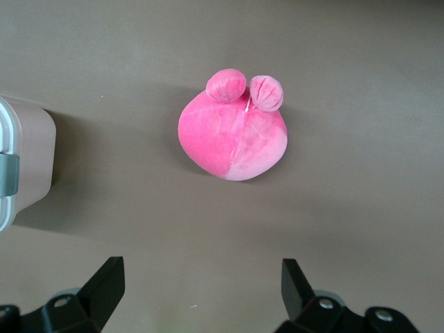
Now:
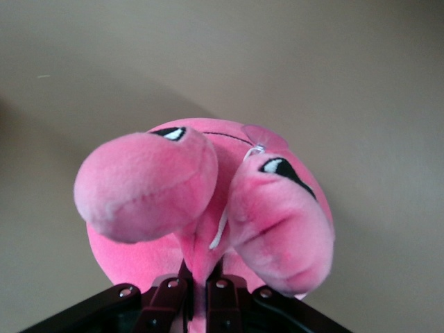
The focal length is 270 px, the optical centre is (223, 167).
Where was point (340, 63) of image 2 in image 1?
[258, 28]
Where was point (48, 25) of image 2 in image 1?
[97, 69]
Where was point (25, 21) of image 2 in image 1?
[84, 72]
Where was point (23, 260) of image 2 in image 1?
[121, 216]
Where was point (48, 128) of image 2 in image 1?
[112, 127]
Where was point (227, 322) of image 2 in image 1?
on the gripper
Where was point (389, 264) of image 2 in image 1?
[336, 130]
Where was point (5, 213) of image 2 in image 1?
[102, 189]
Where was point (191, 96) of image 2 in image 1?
[185, 77]
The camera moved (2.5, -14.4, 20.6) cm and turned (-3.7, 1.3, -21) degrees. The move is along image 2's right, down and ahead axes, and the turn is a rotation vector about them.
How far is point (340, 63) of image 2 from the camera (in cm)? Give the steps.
Same point in image 1: (258, 28)
Lens distortion: small
Without the rotation = (258, 28) rotated by (3.7, -1.3, 21) degrees = (305, 28)
Disparity in x = 305 - 340 = -35 px
Pixels from centre = 305 - 223 = 82 px
Depth = (focal length · move right - pixels from centre · move ahead) / disparity = (270 · 2.5 - 82 · 20.6) / (-35) = (675 - 1689.2) / (-35) = -1014.2 / (-35) = 29.0 cm
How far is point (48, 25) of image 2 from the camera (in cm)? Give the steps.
Same point in image 1: (97, 69)
Lens distortion: small
Without the rotation = (97, 69) rotated by (3.7, -1.3, 21) degrees = (134, 6)
Disparity in x = 134 - 48 = 86 px
Pixels from centre = 134 - 223 = -89 px
Depth = (focal length · move right - pixels from centre · move ahead) / disparity = (270 · 2.5 - (-89) · 20.6) / 86 = (675 - (-1833.4)) / 86 = 2508.4 / 86 = 29.2 cm
